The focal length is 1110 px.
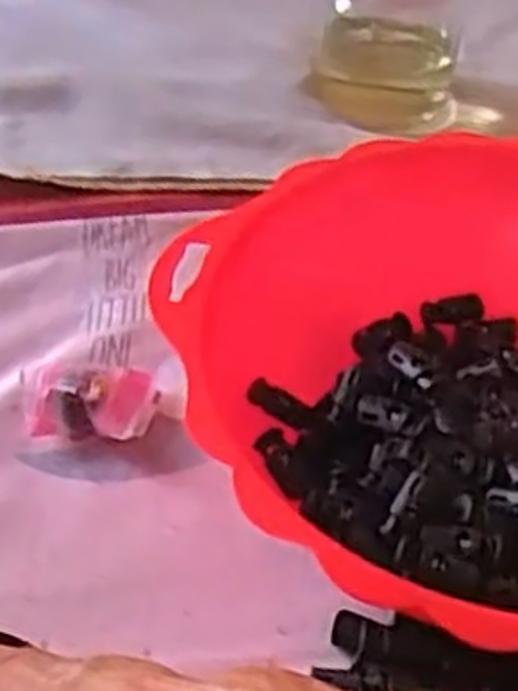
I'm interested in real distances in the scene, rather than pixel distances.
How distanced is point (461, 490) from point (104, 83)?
345 mm

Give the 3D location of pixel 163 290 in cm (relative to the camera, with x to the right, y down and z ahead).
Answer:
(-3.6, -2.1, 41.7)

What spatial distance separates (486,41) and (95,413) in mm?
386

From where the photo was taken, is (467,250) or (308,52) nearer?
(467,250)

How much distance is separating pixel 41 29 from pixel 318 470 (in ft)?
1.246

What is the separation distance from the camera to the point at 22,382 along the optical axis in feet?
1.517

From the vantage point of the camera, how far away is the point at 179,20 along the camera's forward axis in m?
0.663

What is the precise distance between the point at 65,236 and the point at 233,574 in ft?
0.654

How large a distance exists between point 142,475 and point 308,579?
82 mm

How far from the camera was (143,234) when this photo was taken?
0.533 m

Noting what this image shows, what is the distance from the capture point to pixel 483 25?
696 millimetres

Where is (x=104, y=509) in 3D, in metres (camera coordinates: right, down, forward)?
(-0.060, 0.063, 0.431)

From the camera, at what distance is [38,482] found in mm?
435

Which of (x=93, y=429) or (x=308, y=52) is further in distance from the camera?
(x=308, y=52)

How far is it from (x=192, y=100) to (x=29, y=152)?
0.307ft

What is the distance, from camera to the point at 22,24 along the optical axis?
2.182 feet

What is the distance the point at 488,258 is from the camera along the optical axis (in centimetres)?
48.2

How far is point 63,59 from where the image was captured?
636mm

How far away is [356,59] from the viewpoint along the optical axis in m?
0.627

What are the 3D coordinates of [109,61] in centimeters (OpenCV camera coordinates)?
(-8.6, -16.4, 63.4)
